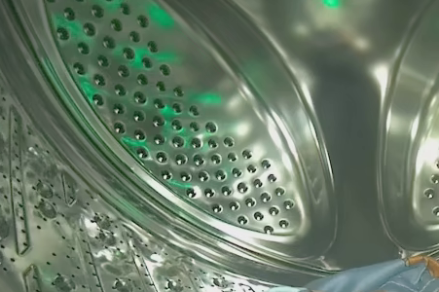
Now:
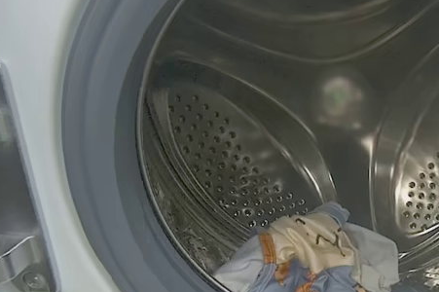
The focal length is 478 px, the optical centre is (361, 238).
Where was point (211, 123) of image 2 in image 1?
[108, 23]
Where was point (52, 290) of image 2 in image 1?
out of view
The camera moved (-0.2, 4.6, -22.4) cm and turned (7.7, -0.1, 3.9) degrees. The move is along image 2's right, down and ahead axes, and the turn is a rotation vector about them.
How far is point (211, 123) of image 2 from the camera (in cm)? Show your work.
In image 1: (108, 23)
Lens distortion: too large to triangulate
Depth by eye ≈ 55.1 cm
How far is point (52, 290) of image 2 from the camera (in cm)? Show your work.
In image 1: out of view, so can't triangulate
Depth by eye ≈ 29.7 cm
